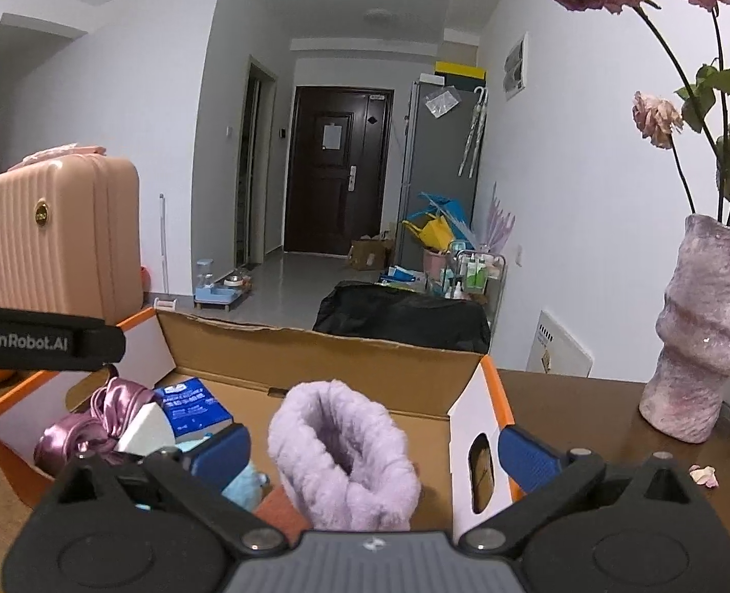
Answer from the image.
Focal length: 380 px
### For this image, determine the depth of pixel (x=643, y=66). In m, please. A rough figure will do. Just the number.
0.65

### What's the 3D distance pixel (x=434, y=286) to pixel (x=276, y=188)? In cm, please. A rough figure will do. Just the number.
266

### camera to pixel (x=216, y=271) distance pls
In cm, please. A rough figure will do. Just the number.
307

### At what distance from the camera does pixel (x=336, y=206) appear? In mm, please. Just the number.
4646

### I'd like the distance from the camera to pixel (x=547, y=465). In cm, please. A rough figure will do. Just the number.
9

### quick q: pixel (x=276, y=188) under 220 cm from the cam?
no

